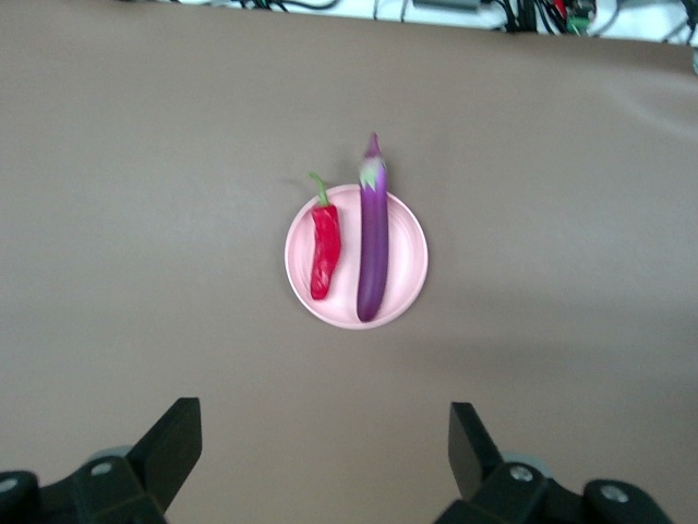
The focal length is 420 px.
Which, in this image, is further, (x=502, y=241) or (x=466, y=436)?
(x=502, y=241)

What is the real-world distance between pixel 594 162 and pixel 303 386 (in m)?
0.536

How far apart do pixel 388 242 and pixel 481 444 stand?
0.465m

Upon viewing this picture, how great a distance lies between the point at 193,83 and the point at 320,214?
278 mm

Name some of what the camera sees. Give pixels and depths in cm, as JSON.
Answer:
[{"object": "pink plate", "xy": [406, 278], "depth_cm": 60.7}]

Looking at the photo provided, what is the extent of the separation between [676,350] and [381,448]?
17.84 inches

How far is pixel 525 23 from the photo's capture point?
0.601 m

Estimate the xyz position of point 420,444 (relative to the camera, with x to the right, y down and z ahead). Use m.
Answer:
(0.100, 0.262, 0.620)

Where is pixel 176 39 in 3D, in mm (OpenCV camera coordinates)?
(-259, -333, 616)

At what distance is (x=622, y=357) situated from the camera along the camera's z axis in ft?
2.006

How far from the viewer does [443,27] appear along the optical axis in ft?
1.992

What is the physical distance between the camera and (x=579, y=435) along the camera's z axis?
0.615 m

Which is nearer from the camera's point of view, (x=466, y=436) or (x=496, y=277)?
(x=466, y=436)

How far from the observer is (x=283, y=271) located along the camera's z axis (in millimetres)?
622

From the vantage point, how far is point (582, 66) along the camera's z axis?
0.604 m

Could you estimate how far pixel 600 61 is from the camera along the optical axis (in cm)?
60.3

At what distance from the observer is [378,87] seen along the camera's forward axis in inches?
24.09
